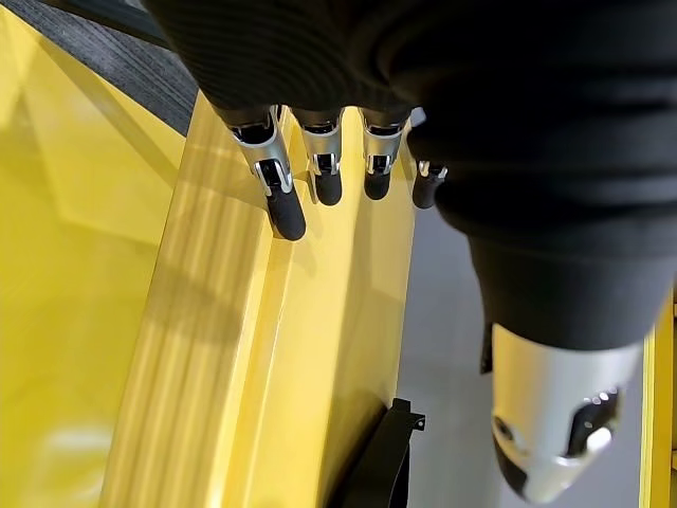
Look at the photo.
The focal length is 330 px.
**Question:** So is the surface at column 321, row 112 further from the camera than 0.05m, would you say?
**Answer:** Yes

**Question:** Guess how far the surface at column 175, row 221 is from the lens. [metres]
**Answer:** 0.143m

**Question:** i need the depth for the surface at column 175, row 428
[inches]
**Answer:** 4.9in

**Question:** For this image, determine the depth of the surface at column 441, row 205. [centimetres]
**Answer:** 6.2cm

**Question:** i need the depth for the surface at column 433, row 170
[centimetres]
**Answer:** 14.7cm

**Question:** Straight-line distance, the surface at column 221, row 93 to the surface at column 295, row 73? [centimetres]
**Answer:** 2.4cm

